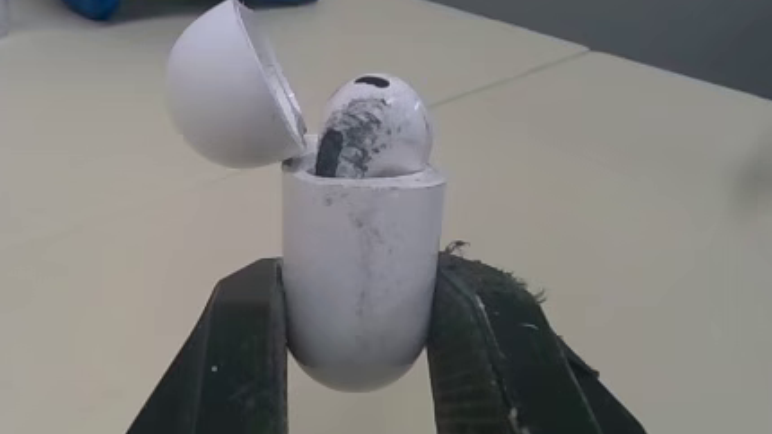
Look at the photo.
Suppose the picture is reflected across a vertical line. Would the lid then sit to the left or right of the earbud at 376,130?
Right

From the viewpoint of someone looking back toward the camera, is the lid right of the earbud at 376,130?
Yes

